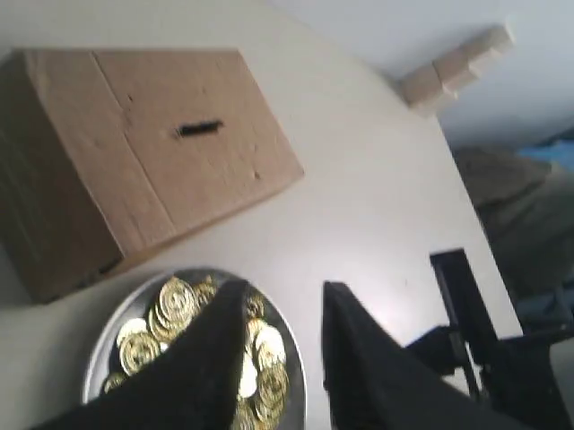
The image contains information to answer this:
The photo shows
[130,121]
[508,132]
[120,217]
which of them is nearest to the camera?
[120,217]

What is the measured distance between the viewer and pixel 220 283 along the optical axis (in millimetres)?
394

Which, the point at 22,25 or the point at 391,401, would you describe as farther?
the point at 22,25

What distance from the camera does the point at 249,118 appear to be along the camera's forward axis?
0.36 metres

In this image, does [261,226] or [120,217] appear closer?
[120,217]

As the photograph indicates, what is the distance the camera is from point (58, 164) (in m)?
0.24

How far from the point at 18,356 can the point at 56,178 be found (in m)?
0.12

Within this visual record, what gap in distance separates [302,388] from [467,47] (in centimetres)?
77.0

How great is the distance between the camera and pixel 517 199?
1.32m

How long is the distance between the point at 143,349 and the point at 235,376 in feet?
0.82

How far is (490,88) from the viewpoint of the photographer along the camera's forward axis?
42.30 inches

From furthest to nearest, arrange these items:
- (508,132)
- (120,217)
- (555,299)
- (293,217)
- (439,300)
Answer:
(555,299) > (508,132) > (439,300) > (293,217) > (120,217)

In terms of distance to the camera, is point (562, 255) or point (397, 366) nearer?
point (397, 366)

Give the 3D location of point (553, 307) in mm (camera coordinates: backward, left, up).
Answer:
(-1486, -894, -376)

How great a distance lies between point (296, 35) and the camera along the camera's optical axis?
2.410 ft

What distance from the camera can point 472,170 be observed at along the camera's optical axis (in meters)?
1.34

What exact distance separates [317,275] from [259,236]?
9.0 cm

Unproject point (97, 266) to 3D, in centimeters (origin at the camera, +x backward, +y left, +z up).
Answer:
(-24.3, 10.3, -3.9)

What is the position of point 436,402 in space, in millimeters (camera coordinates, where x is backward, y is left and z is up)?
(-66, -22, -31)

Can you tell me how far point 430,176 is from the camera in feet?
2.86

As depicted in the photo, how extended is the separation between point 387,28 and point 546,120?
0.72 m

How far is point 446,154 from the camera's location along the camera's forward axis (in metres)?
0.99

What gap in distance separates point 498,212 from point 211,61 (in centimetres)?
124.3
